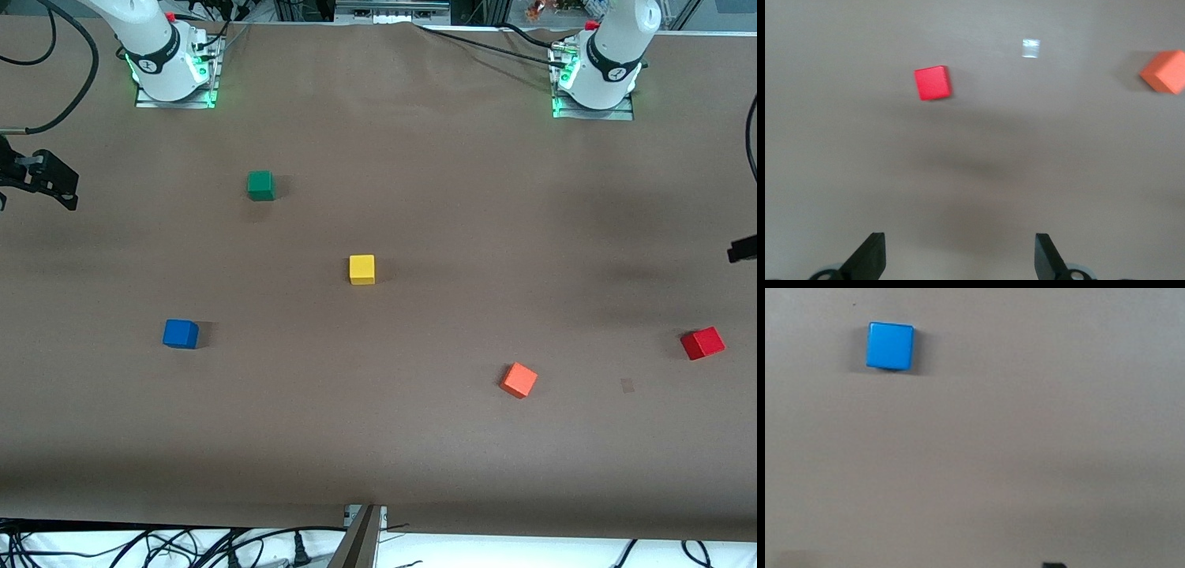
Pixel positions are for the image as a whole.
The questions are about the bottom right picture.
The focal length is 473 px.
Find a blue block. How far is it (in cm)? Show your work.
Location: (889, 344)
Opposite edges: (865, 344), (914, 349)
Size in pixels = √((914 - 865)² + (349 - 344)²) = 49 px
Real size ≈ 5.4 cm
Depth = focal length × real size / size in pixels = 473 × 5.4 / 49 = 52.1 cm
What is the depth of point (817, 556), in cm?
60.6
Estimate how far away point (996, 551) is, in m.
0.613
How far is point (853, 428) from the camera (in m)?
0.588
